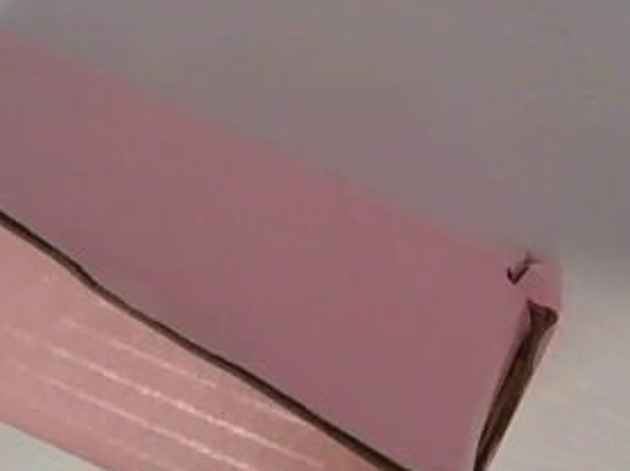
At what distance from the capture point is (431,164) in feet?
0.664

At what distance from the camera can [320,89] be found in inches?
8.28

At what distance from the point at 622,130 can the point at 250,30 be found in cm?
9.1

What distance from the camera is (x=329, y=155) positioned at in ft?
0.686

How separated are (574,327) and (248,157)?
8.5 centimetres

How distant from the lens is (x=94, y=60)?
0.226 meters

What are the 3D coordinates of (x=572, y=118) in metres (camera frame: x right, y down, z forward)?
(0.058, -0.026, 0.195)

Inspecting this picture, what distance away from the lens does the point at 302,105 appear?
21.1 centimetres

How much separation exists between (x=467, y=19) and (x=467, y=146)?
0.099 feet

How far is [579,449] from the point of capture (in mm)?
190

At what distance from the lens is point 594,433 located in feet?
0.620

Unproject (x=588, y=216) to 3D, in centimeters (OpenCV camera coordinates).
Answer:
(6.1, -0.4, 19.2)

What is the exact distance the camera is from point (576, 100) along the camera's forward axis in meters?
0.195

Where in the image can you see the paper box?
[162,266]
